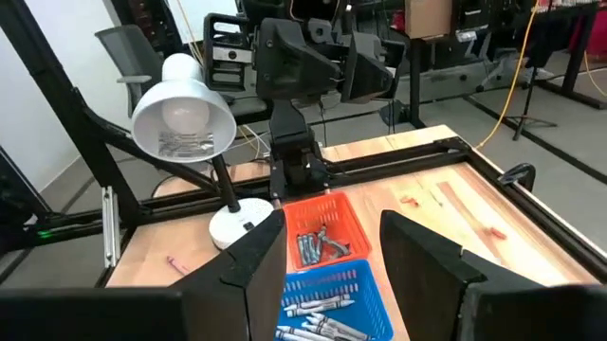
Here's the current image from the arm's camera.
In the approach direction, what's the distance between the fingertips and the blue basket at (x=327, y=302)?

24 cm

In the gripper's own coordinates, how far up or down is the blue basket at (x=327, y=302) from its approach axis?

down 26 cm

